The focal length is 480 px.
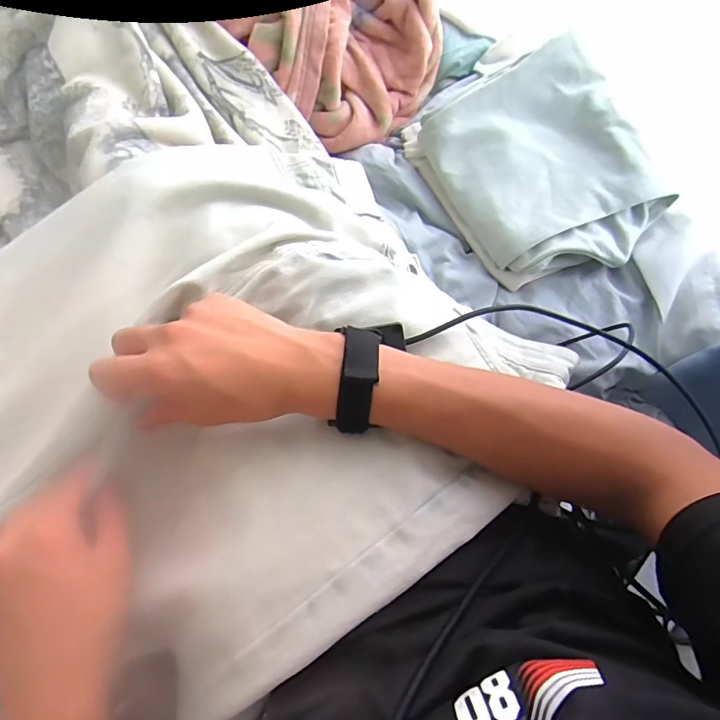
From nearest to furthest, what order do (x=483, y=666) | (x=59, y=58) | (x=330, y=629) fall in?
(x=483, y=666) → (x=330, y=629) → (x=59, y=58)

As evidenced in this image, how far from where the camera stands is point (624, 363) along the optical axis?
535mm

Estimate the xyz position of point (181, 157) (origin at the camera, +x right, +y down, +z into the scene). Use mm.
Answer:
(-178, -202, 477)

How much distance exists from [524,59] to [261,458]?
55.5cm

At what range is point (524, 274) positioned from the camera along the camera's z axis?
0.554 metres

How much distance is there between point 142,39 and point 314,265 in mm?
395

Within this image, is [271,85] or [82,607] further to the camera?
[271,85]

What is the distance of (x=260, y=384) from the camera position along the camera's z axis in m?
0.292

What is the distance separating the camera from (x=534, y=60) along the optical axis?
1.856ft

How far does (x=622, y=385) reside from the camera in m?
0.557

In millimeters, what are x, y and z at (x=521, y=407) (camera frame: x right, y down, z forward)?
(99, 29, 293)

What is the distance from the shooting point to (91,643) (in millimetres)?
278

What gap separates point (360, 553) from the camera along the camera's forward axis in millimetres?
284

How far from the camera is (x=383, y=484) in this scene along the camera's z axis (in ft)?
1.005

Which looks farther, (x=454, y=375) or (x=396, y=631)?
(x=454, y=375)

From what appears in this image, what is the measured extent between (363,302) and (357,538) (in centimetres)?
18.2

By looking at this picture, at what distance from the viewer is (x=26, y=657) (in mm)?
264

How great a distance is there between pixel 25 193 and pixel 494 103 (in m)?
0.564

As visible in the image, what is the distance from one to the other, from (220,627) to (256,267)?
0.253 metres

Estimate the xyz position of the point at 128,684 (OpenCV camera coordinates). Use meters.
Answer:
(-0.134, 0.188, 0.276)

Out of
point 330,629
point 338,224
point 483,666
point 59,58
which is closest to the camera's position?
point 483,666

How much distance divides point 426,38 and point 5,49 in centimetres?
50.9

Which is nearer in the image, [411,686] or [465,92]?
[411,686]
